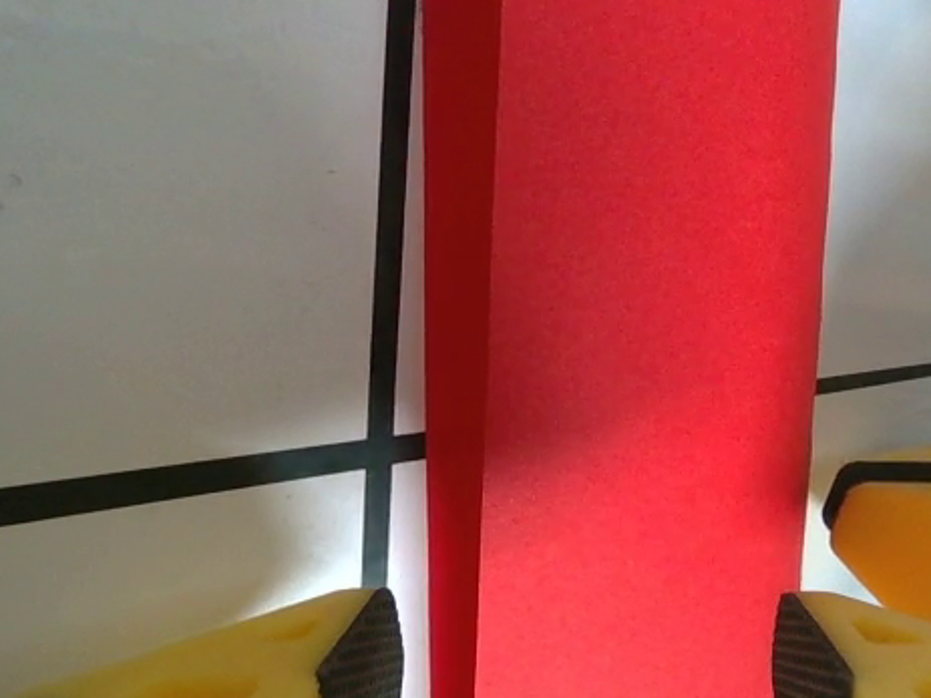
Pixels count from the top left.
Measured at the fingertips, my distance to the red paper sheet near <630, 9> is 3.3 inches.
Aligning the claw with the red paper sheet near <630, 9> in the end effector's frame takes 0.2 inches to the right and 2.5 inches up.
